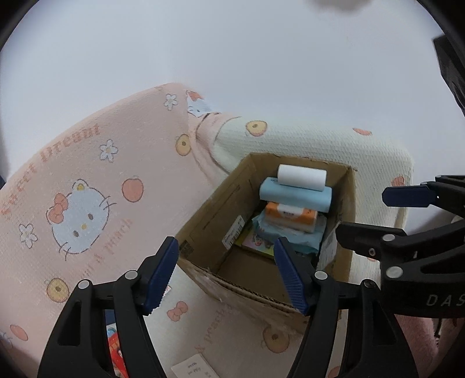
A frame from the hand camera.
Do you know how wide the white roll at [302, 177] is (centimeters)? I'd estimate 4.1 cm.
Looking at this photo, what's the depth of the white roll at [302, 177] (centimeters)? 32.5 cm or so.
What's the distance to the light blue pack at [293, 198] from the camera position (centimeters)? 33.5 cm from the camera.
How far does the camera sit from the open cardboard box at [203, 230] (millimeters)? Looks like 295 mm.
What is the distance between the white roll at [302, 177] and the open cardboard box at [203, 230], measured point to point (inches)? Just about 8.1 in.
